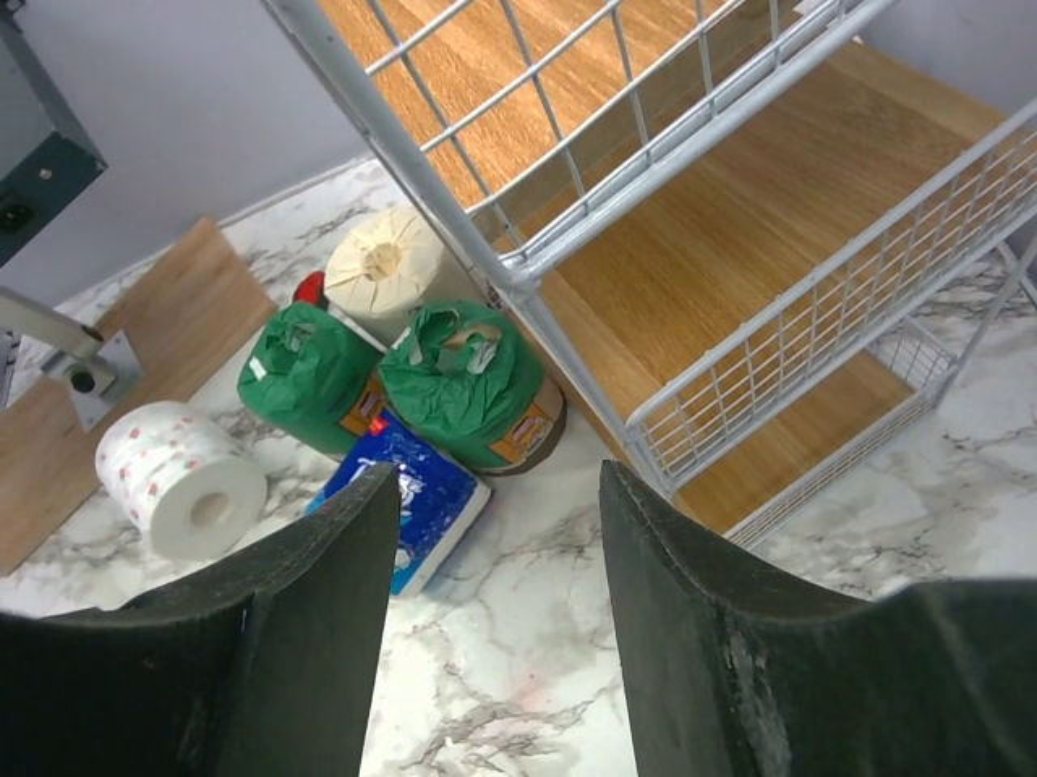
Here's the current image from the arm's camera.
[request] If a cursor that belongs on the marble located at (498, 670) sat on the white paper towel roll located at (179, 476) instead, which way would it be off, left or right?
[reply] left
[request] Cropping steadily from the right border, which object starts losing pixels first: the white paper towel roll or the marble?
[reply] the marble
